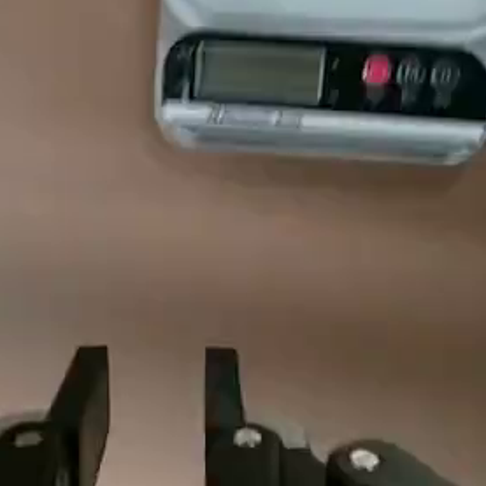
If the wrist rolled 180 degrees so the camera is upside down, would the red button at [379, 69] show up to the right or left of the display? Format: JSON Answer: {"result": "left"}
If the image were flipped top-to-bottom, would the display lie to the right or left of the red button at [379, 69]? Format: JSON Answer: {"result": "left"}
